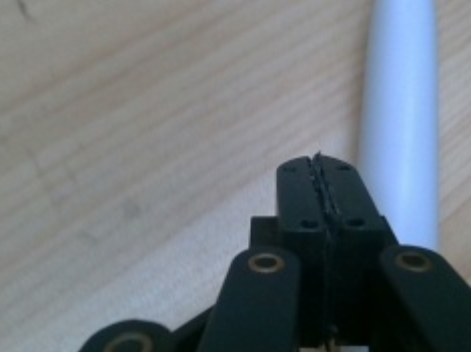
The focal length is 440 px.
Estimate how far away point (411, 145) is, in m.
0.137
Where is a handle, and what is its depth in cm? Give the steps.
Position in the image: (399, 117)
Opposite edges: (365, 89), (435, 89)
Apparent size = 435 - 365 = 70 px
Real size ≈ 2.3 cm
Depth = focal length × real size / apparent size = 440 × 2.3 / 70 = 14.5 cm
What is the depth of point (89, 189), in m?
0.147
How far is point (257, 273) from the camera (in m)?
0.071
